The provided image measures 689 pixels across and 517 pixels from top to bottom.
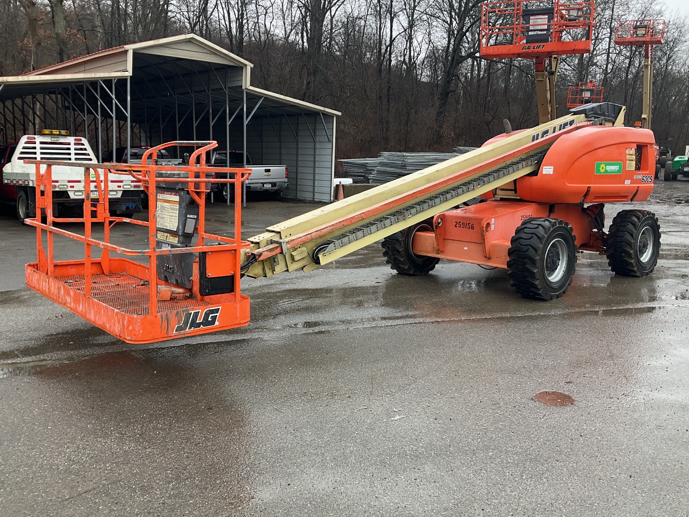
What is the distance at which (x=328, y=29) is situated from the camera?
3718 centimetres

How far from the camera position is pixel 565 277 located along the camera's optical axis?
8.59m

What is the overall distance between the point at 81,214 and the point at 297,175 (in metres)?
9.54

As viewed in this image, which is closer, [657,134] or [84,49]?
[84,49]

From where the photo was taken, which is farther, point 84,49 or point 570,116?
point 84,49

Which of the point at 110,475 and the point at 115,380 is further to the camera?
the point at 115,380

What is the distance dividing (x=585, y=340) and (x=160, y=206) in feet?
14.7

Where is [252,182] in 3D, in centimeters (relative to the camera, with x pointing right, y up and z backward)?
(-313, 260, -2218)

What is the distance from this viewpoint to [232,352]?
6.13 meters

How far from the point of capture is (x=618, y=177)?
9.29 meters

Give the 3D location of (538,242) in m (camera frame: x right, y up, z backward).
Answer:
(2.42, 0.20, -8.05)

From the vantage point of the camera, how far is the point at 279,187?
22954mm

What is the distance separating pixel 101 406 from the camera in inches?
188

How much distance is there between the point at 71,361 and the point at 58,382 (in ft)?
1.69

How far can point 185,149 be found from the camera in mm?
26552

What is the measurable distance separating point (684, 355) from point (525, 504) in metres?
3.61

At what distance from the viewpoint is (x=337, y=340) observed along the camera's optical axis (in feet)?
21.6

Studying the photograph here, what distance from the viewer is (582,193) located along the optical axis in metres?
8.97

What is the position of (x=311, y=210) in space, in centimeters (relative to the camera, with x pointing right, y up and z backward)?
(-105, 154, -2061)

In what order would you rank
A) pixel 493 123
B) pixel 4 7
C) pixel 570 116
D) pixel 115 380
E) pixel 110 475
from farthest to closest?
1. pixel 493 123
2. pixel 4 7
3. pixel 570 116
4. pixel 115 380
5. pixel 110 475

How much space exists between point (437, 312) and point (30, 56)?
2707 cm

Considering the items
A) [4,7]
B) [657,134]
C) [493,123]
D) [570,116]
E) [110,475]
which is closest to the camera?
[110,475]

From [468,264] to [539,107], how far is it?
6.07 metres
